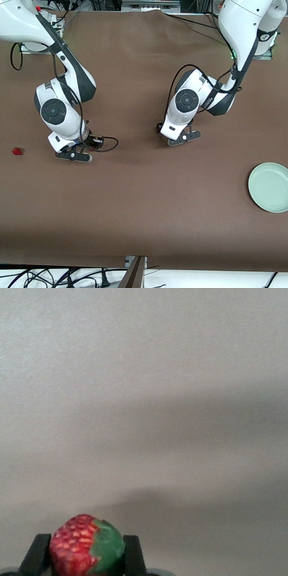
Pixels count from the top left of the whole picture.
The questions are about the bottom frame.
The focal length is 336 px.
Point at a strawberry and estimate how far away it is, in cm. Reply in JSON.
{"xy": [85, 554], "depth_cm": 13.3}
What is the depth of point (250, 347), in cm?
18.5
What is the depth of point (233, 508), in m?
0.20
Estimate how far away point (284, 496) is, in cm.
20.0
